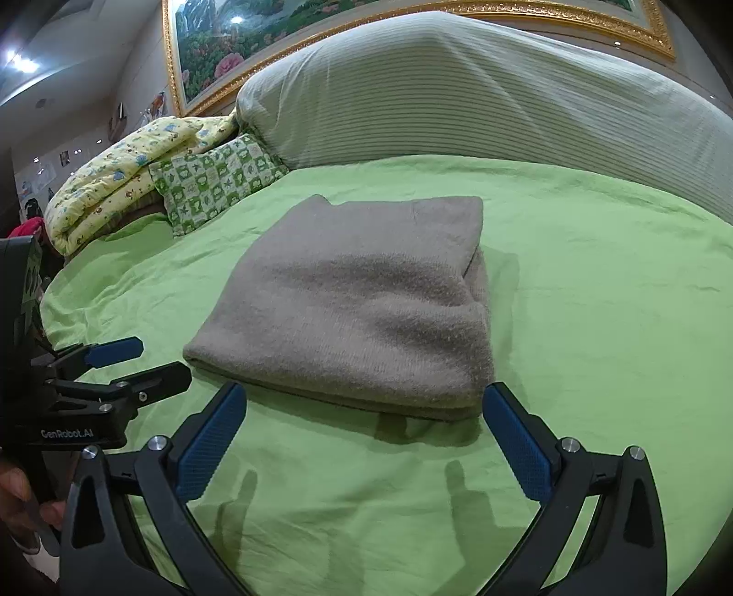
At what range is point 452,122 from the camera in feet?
1.37

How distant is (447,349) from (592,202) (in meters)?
0.41

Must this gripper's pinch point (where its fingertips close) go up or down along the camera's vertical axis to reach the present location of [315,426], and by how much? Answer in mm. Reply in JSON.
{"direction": "down", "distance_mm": 33}

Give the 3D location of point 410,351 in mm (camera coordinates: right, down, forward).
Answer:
(23, 22, 147)

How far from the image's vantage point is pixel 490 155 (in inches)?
17.00

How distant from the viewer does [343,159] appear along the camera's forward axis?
56.3 cm

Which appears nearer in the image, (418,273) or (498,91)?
(418,273)

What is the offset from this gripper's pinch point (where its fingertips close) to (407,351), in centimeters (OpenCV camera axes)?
(2.1, -1.4, 1.9)

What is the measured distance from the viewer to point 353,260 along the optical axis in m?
0.19

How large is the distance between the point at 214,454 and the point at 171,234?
64.5cm

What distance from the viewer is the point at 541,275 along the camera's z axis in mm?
226

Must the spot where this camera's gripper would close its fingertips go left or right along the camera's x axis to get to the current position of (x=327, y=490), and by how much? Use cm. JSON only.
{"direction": "left", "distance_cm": 2.1}

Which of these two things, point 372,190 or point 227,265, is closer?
point 227,265

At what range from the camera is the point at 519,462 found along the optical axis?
73mm

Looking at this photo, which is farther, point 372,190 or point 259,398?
point 372,190

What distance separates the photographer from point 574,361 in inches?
5.94

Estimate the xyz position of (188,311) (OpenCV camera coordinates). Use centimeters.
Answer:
(-19.8, 0.3, 27.1)

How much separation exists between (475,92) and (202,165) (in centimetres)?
61.3

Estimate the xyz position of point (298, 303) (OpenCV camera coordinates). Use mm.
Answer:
(-45, -4, 183)

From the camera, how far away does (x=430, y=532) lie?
98 mm

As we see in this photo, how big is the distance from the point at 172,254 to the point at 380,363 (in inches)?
19.14

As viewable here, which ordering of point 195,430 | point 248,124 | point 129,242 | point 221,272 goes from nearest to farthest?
point 195,430, point 221,272, point 129,242, point 248,124

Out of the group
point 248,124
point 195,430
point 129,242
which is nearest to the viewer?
point 195,430

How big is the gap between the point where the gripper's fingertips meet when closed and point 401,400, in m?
0.02

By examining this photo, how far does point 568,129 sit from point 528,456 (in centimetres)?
53.6

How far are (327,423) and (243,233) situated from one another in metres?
0.38

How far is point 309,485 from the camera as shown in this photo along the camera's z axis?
125mm
